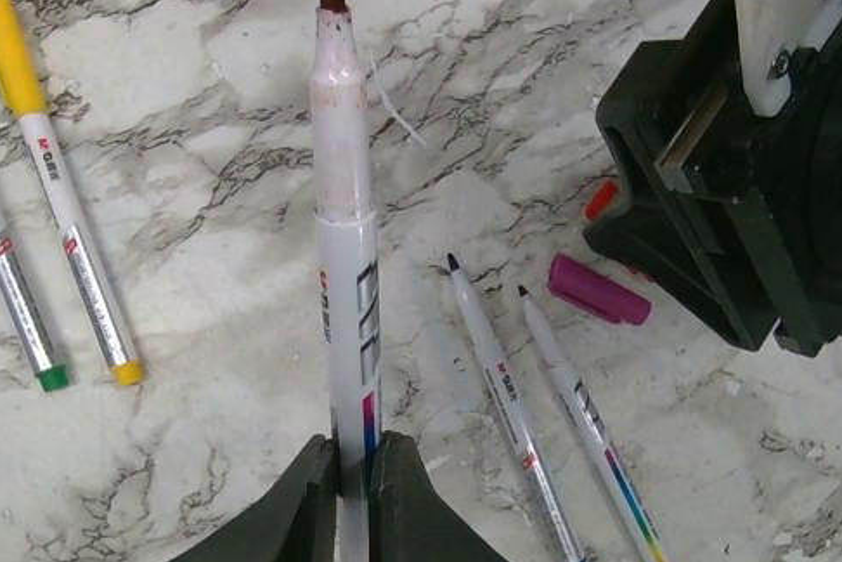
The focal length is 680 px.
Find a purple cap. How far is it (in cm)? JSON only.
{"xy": [576, 283], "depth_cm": 25.5}
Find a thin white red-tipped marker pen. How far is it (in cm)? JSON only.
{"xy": [343, 210], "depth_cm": 10.6}
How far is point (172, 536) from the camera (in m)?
0.256
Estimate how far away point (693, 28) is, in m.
0.140
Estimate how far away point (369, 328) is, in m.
0.120
